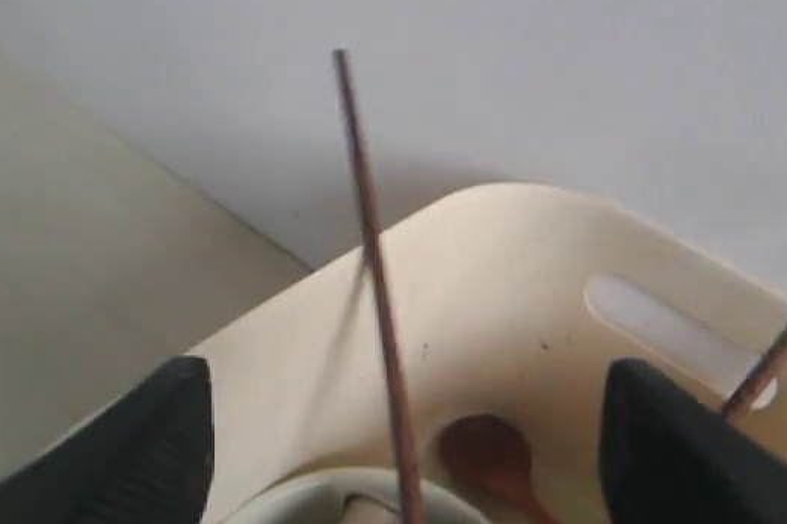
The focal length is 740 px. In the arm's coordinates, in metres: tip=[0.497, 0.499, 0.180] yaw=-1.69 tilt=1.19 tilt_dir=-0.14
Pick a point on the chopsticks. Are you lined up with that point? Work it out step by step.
Chopsticks: at (379, 310)
Going straight down, the gripper lands: below the picture
Offset right in the picture ~ -0.001 m
Offset up in the picture ~ 0.113 m
Picture right, in the arm's axes = (cos(yaw), sin(yaw)) = (cos(-1.69), sin(-1.69)) = (-0.119, -0.993)
Picture up, in the arm's axes = (-sin(yaw), cos(yaw)) = (0.993, -0.119)
Move = offset right * picture right + offset up * picture up = -0.001 * (-0.119, -0.993) + 0.113 * (0.993, -0.119) = (0.112, -0.012) m
Target = tip + move = (0.497, 0.499) + (0.112, -0.012) = (0.609, 0.487) m
Length of the move = sqrt(0.112**2 + (-0.012)**2) = 0.113 m
Lined up (within 0.02 m)? 0.113 >= 0.02, so no
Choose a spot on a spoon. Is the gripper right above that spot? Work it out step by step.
Spoon: at (487, 452)
Going straight down, the gripper lands: below the picture
Offset right in the picture ~ 0.055 m
Offset up in the picture ~ 0.115 m
Picture right, in the arm's axes = (cos(yaw), sin(yaw)) = (cos(-1.69), sin(-1.69)) = (-0.119, -0.993)
Picture up, in the arm's axes = (-sin(yaw), cos(yaw)) = (0.993, -0.119)
Move = offset right * picture right + offset up * picture up = 0.055 * (-0.119, -0.993) + 0.115 * (0.993, -0.119) = (0.108, -0.068) m
Target = tip + move = (0.497, 0.499) + (0.108, -0.068) = (0.605, 0.431) m
Length of the move = sqrt(0.108**2 + (-0.068)**2) = 0.128 m
Lined up (within 0.02 m)? 0.128 >= 0.02, so no
